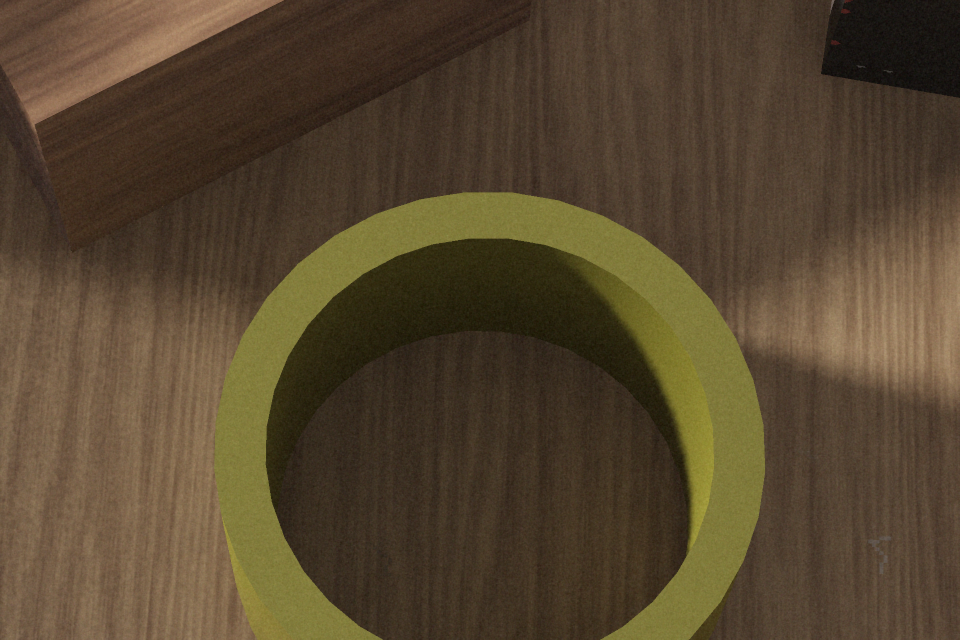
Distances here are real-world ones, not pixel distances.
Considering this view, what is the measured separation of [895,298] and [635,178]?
2.16 inches

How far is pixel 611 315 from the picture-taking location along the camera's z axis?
51.8cm

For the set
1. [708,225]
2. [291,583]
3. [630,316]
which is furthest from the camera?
[708,225]

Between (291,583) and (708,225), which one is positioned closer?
(291,583)

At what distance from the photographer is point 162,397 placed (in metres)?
0.542

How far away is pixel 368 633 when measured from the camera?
478 millimetres

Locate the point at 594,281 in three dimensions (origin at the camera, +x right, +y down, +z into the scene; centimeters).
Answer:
(2.0, -0.7, 50.9)

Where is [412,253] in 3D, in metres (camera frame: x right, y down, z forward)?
(-0.012, -0.012, 0.502)

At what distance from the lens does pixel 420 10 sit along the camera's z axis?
1.764 ft

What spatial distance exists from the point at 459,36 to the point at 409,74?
12 millimetres

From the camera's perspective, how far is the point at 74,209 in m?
0.534

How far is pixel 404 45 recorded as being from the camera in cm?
54.8

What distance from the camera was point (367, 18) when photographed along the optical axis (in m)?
0.528

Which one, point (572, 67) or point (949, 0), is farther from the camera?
point (572, 67)

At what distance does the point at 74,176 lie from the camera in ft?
1.709

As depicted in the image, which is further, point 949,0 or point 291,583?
point 949,0

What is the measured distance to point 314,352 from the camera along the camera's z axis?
1.680 feet

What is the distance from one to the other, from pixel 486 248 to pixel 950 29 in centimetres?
10.1

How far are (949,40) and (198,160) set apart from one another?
0.469 ft

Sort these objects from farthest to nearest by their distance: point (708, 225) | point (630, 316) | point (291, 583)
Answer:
point (708, 225)
point (630, 316)
point (291, 583)

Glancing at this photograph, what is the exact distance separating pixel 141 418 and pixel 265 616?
6.7 cm

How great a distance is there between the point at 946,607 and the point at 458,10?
144mm

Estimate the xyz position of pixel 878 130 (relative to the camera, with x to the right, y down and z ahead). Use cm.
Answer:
(7.8, -3.7, 56.4)
